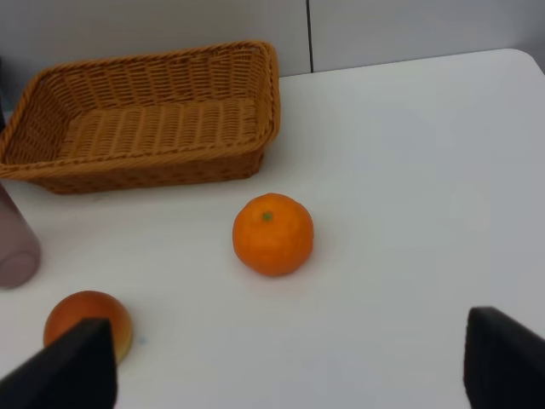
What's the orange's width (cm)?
6.9 centimetres.

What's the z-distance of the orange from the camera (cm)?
42.3 centimetres.

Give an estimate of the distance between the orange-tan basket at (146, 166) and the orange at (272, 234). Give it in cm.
15.4 centimetres.

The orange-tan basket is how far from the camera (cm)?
49.4 centimetres.

